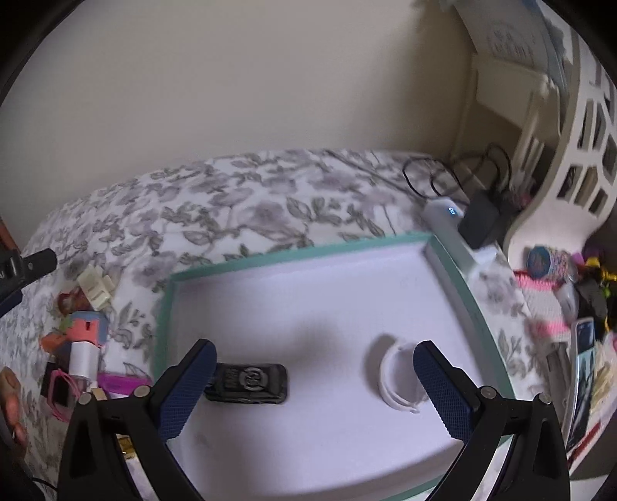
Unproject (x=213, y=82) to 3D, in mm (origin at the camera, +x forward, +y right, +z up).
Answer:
(326, -197, 376)

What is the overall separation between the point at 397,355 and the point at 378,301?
0.189 feet

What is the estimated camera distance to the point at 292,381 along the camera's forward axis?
0.181 m

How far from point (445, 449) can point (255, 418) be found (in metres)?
0.165

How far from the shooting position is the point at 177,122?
14.76 inches

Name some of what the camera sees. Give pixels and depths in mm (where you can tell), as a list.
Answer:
- teal-rimmed tray [301, 253]: 232 mm
- power strip [444, 210]: 274 mm
- black case [249, 384]: 153 mm
- white watch band [397, 382]

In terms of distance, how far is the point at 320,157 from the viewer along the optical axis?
0.411 metres

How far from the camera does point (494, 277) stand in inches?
9.58

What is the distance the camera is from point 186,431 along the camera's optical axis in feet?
0.487

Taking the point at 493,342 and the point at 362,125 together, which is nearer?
the point at 493,342

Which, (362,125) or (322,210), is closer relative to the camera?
(322,210)

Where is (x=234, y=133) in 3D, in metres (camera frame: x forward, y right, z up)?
(0.415, -0.163, 0.288)

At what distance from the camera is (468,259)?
0.238m

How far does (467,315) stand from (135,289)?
383 mm

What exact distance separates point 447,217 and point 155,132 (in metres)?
0.594

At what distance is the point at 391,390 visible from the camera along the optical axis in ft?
0.527

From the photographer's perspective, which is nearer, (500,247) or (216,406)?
(216,406)

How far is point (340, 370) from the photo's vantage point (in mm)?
186
